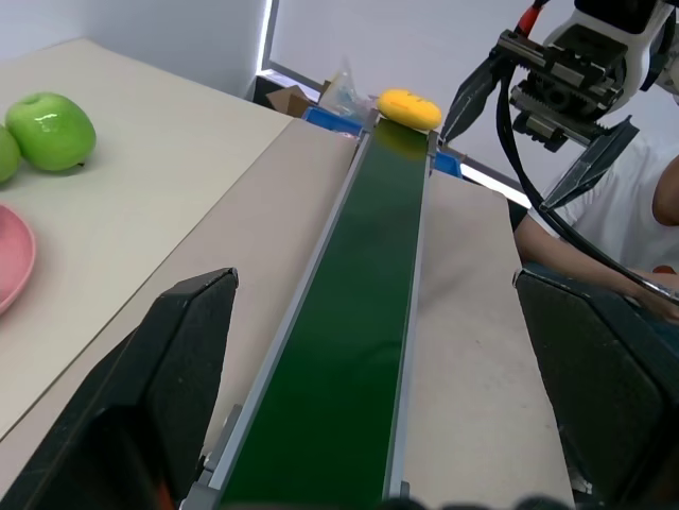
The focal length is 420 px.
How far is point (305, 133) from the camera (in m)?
0.648
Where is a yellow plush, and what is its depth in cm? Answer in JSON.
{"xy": [399, 105], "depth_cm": 60.6}
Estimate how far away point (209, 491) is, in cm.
19.1
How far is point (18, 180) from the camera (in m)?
0.401
